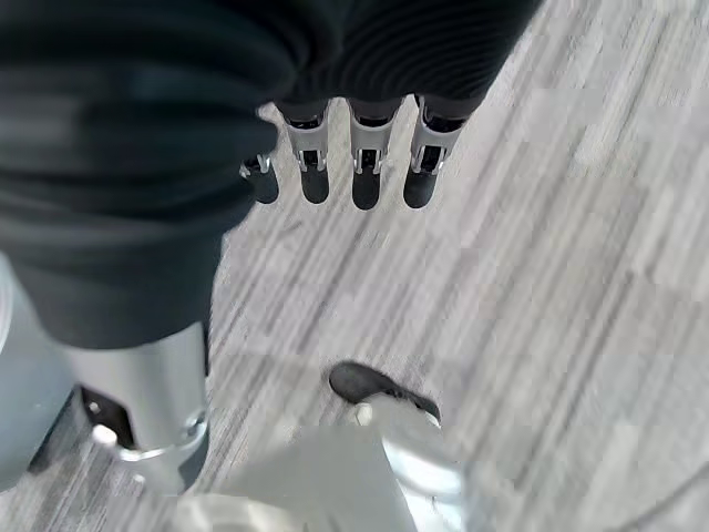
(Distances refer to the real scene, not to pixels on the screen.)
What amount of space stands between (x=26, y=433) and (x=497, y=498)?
29.46 inches

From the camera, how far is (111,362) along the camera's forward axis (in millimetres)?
63

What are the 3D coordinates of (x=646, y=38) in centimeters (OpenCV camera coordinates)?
(52.9, -42.0, 58.2)

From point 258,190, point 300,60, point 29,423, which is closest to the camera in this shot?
point 300,60

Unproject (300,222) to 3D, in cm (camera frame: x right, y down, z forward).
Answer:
(-6.8, -11.4, 64.5)

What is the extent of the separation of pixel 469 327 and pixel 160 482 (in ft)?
1.837

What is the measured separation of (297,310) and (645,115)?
66.9cm

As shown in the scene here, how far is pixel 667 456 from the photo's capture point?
0.509 metres

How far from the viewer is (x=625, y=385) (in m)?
0.532

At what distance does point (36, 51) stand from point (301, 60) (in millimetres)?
41

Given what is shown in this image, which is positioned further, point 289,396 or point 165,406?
point 289,396

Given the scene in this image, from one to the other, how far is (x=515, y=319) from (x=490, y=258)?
107mm

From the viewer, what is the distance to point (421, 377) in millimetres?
582

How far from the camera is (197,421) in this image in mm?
80

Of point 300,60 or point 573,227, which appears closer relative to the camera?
point 300,60

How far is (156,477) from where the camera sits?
83 mm

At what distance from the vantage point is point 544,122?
1.954 ft

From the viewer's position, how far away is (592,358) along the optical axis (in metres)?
0.544

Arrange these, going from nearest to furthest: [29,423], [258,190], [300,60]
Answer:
[300,60], [258,190], [29,423]

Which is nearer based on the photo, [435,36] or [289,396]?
[435,36]

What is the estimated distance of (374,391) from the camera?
0.559 meters

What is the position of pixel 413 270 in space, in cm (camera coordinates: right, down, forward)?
(13.3, -2.2, 60.3)

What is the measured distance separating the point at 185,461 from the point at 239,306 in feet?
1.897
